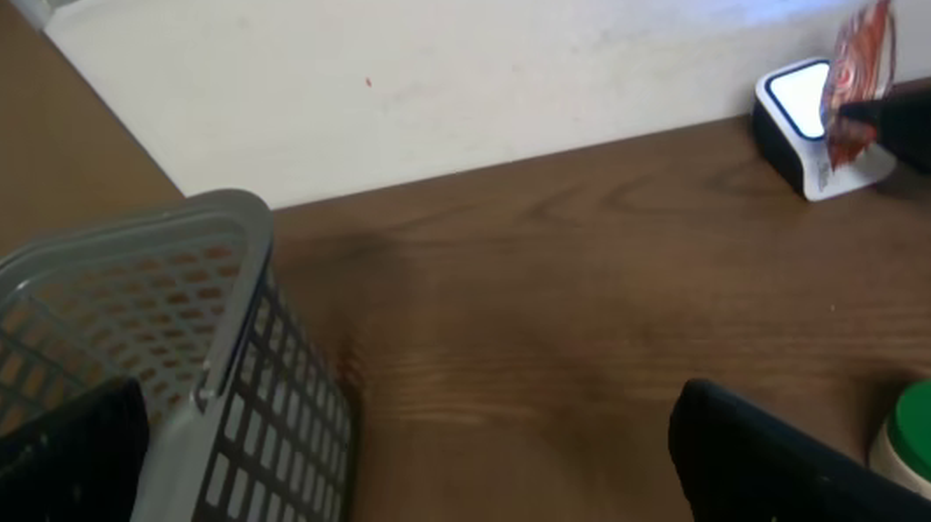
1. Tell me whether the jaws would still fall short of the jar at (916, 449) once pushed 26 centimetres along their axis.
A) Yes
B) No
B) No
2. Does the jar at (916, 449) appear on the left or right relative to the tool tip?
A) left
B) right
B) right
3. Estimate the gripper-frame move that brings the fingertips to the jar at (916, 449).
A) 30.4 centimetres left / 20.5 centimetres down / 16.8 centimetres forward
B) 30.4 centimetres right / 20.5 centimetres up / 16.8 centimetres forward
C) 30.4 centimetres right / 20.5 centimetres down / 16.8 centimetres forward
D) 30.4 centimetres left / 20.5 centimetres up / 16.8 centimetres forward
C) 30.4 centimetres right / 20.5 centimetres down / 16.8 centimetres forward
